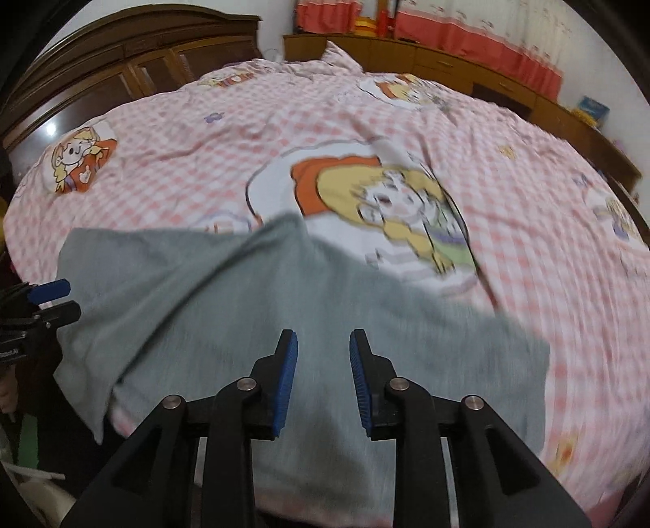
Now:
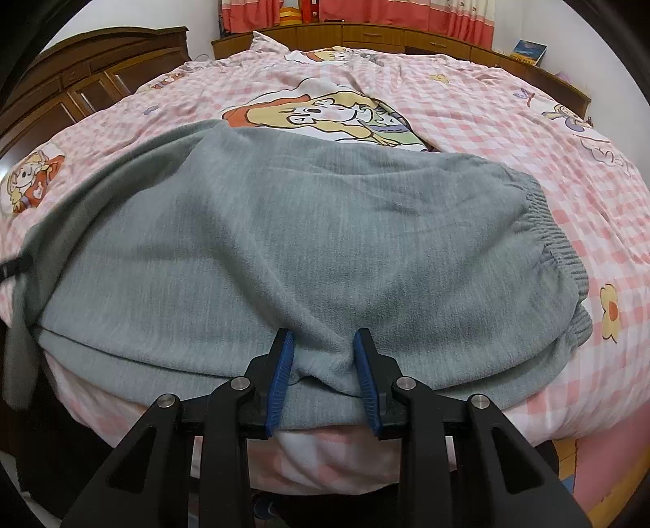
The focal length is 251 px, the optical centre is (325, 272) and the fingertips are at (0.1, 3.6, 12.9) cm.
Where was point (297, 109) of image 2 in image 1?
[368, 193]
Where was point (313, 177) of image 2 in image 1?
[375, 319]
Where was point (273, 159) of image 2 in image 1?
[344, 291]
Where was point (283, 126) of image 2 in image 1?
[353, 222]
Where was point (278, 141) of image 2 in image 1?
[351, 269]
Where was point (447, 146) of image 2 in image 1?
[495, 276]
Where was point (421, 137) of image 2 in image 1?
[475, 258]
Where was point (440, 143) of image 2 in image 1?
[490, 272]
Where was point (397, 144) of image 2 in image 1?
[452, 266]
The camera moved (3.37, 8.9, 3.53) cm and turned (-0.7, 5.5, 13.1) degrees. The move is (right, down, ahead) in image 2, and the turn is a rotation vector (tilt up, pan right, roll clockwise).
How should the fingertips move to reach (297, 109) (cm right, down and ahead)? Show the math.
In image 1: (368, 193)
Lens distortion: too large to triangulate
Depth ≈ 24.5 cm
Right of the camera ≈ -3.2 cm
Down from the camera ≈ -18.9 cm
From the fingertips = (right, down, depth) − fingertips = (-3.2, -18.9, 24.5) − (0.1, 3.6, 12.9) = (-3.3, -22.5, 11.6) cm
If I closed now, would that point be between the fingertips? no
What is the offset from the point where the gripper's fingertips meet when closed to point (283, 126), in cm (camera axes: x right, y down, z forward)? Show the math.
In image 1: (353, 222)
Lens distortion: too large to triangulate
Depth ≈ 22.0 cm
Right of the camera ≈ -4.3 cm
Down from the camera ≈ -14.7 cm
From the fingertips = (right, down, depth) − fingertips = (-4.3, -14.7, 22.0) − (0.1, 3.6, 12.9) = (-4.4, -18.3, 9.1) cm
If I closed now, would that point be between the fingertips? no
